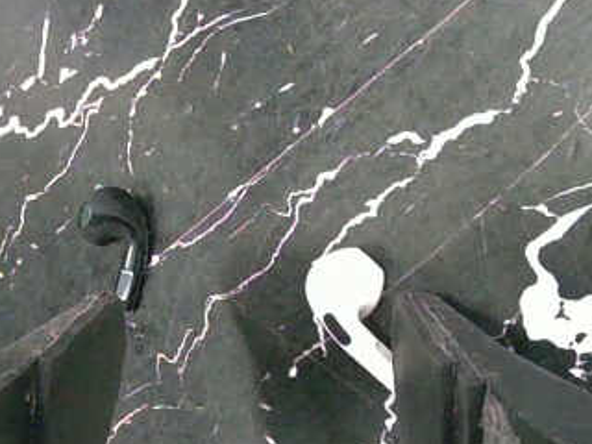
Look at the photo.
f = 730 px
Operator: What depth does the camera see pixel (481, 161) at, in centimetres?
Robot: 14.8 cm
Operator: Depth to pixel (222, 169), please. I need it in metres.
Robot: 0.179 m
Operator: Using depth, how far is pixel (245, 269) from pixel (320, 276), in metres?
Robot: 0.027 m
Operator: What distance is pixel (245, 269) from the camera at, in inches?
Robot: 6.9 in
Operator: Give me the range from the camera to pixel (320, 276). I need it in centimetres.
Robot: 15.5 cm
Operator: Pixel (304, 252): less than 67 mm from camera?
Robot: No
